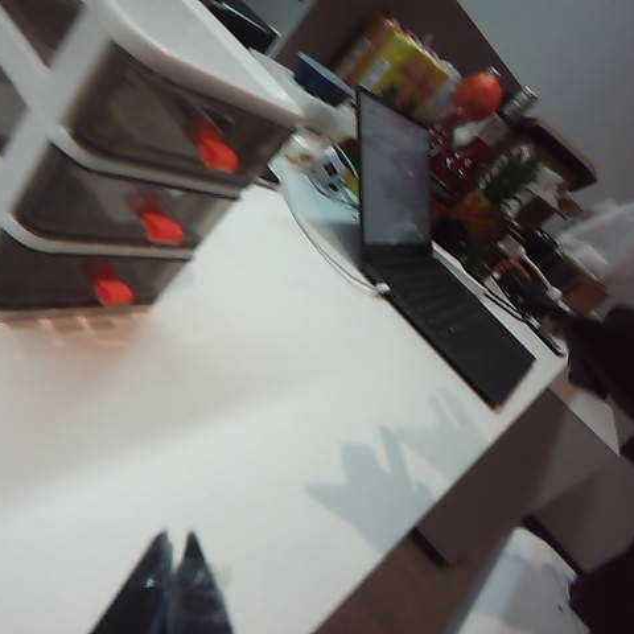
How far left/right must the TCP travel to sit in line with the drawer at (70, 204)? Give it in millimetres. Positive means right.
-68
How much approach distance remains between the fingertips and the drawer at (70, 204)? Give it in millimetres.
200
